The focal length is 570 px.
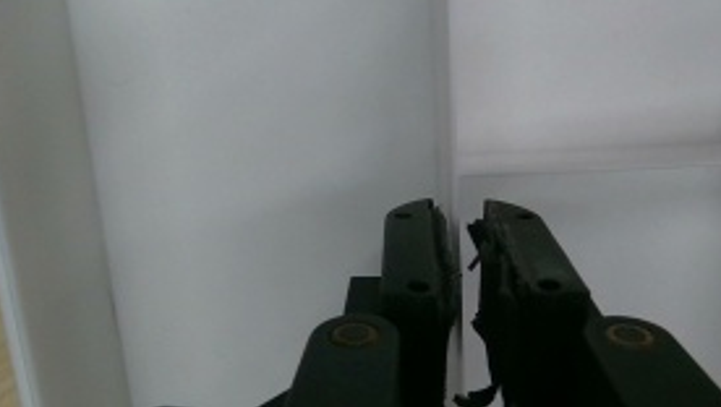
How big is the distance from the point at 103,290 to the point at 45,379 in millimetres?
25

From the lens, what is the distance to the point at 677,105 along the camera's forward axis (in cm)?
11.3

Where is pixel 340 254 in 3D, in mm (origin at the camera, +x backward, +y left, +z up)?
(-124, 4, -11)

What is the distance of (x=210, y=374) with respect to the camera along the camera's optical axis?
0.13m

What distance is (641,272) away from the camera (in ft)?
0.39

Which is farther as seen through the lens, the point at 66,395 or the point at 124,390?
the point at 124,390

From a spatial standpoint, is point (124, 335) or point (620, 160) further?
point (124, 335)

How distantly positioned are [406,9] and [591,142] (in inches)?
1.85

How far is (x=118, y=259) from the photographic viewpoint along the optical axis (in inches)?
5.07

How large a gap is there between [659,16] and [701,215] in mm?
43

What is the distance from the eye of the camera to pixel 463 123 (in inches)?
4.60

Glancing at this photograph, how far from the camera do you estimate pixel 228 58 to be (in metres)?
0.12

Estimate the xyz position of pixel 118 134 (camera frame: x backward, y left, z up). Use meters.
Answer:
(-0.123, 0.050, 0.014)

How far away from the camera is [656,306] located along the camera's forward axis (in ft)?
0.40

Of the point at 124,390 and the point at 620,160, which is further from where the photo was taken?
the point at 124,390

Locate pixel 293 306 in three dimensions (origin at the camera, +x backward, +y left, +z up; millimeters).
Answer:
(-127, 14, -23)

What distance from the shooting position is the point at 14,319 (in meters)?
0.10

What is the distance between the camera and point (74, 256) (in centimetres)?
12.0

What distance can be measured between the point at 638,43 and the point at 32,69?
0.382 feet

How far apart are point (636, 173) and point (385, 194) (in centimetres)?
5.3

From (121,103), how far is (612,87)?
0.332 ft
